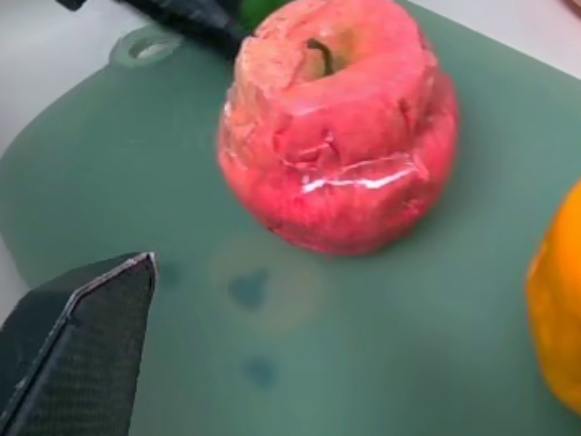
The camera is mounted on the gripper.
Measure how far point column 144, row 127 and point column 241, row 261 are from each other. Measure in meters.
They're about 0.085 m apart.
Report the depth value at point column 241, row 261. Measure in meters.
The depth is 0.218 m.
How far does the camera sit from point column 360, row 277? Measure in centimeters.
It's roughly 20.2 cm from the lens.
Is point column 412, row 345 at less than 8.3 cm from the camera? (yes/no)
No
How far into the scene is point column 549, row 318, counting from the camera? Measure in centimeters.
I'd estimate 14.9 cm.
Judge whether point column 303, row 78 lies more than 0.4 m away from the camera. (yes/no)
No
